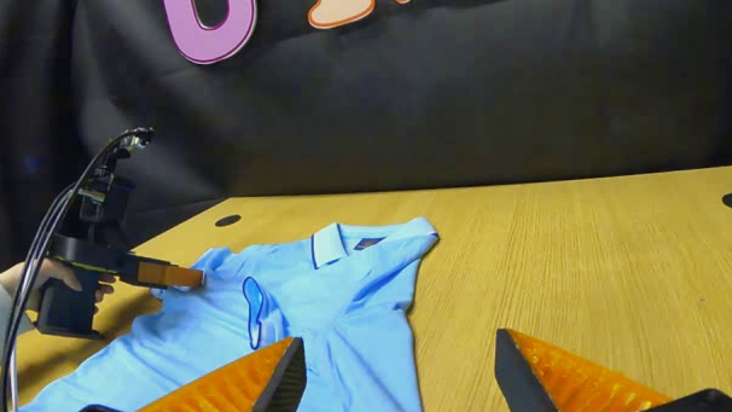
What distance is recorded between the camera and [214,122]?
72.8 centimetres

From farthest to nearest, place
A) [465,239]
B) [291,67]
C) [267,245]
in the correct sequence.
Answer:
[291,67] > [267,245] > [465,239]

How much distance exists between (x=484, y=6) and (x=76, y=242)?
2.042 ft

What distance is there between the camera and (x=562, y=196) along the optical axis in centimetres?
49.9

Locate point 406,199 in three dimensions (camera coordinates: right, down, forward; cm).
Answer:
(6.4, -1.0, 61.3)

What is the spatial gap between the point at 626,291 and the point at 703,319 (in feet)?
0.275

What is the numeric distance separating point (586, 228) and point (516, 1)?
1.243 feet

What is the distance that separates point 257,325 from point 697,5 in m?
0.757

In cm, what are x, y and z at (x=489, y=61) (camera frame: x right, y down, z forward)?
(18.3, -24.4, 51.7)

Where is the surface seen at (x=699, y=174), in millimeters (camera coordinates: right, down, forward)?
(509, -41, 427)

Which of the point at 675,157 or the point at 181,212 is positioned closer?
the point at 675,157

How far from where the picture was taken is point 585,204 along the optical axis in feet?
1.495

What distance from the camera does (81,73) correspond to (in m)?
0.769

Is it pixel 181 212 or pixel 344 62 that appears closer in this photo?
pixel 344 62

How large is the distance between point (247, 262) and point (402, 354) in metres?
0.297

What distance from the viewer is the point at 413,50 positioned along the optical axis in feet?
1.797

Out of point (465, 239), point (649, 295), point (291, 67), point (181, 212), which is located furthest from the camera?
point (181, 212)

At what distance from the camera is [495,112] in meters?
0.552

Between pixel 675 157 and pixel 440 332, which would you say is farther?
pixel 675 157

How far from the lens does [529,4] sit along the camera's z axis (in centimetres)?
45.4

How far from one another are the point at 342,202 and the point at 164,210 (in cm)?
49.6

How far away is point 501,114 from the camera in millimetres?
550

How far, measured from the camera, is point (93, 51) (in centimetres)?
74.1
